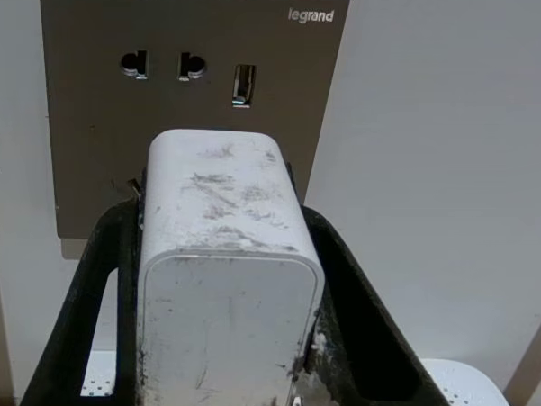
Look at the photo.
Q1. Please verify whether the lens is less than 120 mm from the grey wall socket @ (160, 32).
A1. No

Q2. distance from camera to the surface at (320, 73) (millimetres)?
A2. 182 mm

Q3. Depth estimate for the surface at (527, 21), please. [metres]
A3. 0.195 m

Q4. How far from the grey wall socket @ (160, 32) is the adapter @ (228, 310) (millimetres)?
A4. 97 mm

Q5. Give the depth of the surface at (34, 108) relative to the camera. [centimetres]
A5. 17.8 cm

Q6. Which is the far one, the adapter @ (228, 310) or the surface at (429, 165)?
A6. The surface at (429, 165)

